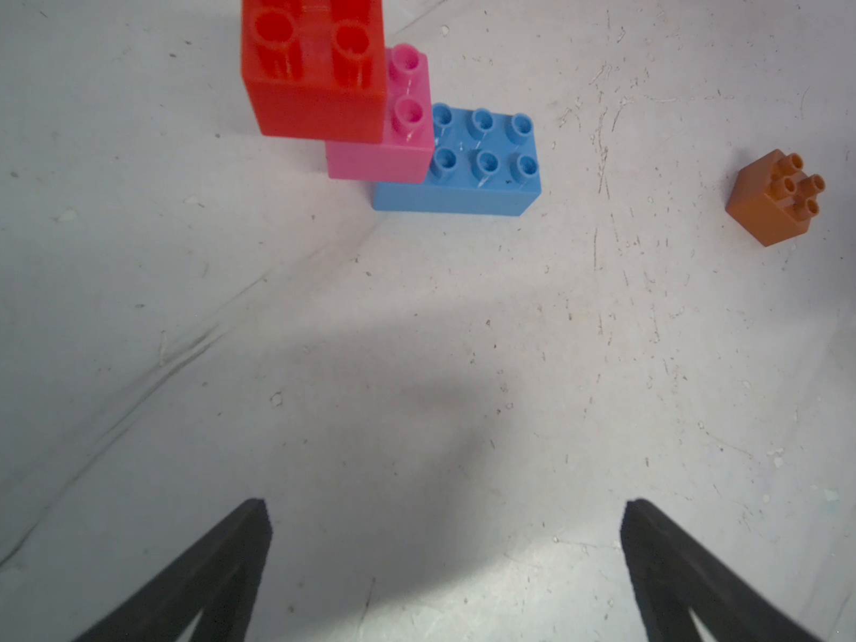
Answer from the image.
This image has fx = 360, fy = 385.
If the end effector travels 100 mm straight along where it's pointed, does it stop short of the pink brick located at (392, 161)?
No
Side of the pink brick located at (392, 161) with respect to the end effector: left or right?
Horizontally, the pink brick located at (392, 161) is offset from the gripper to the left.
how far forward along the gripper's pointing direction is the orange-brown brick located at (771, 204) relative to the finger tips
The forward offset of the orange-brown brick located at (771, 204) from the gripper's fingertips along the gripper's axis is 12.2 cm.
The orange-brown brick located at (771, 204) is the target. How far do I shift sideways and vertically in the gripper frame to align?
To center the orange-brown brick located at (771, 204) on the tool axis, the gripper moves 16.1 cm right and 5.4 cm up.
